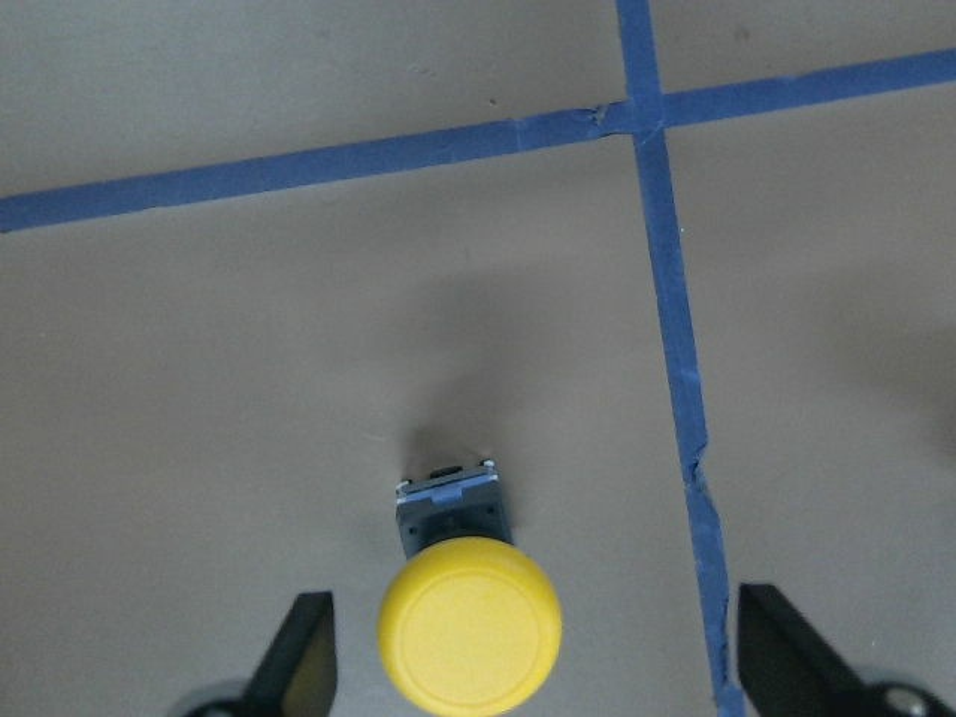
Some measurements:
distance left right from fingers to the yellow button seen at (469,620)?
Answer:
left 14 mm
